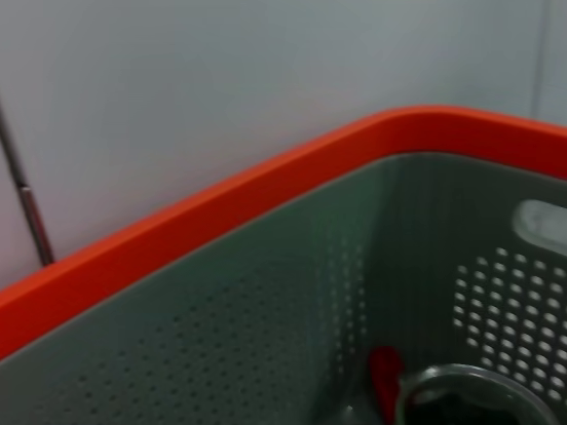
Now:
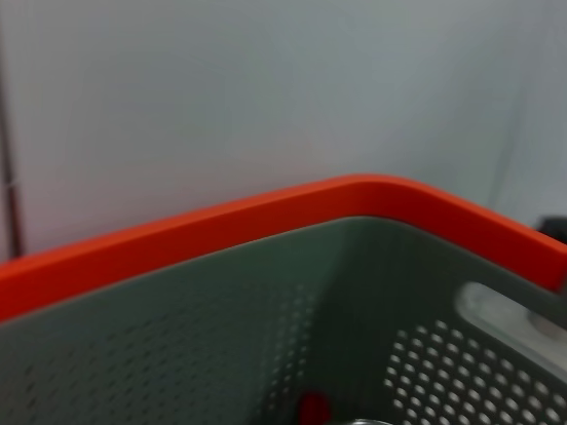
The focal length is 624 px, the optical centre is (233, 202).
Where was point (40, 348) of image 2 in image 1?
[89, 350]
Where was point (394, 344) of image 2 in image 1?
[457, 281]
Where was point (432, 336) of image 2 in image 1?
[495, 265]
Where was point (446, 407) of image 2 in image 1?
[523, 335]
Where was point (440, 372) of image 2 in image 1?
[509, 301]
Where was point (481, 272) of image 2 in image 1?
[534, 188]
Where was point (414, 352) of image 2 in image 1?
[479, 286]
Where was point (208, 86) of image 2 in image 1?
[205, 49]
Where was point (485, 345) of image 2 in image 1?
[553, 264]
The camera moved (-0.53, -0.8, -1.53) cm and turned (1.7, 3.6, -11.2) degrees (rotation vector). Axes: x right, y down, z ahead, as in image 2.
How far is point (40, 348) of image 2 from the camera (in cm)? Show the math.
Same point in image 1: (89, 350)
Lens distortion: small
Corrected for the turn = (89, 350) rotated by (-1.7, -3.6, 11.2) degrees = (17, 337)
Disparity in x = 17 − 40 = -23 px
Pixels from centre = 17 − 233 = -216 px
Depth = (focal length × move right − pixels from centre × move ahead) ÷ disparity = (624 × (-0.53) − (-216) × (-1.53)) ÷ (-23) = (-330.72 − 330.48) ÷ (-23) = -661.2 ÷ (-23) = 28.7 cm
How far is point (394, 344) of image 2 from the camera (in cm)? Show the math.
Same point in image 1: (457, 281)
Lens distortion: small
Corrected for the turn = (457, 281) rotated by (-1.7, -3.6, 11.2) degrees = (394, 336)
Disparity in y = 336 − 344 = -8 px, too small to triangulate
Estimated depth ≈ 39.2 cm
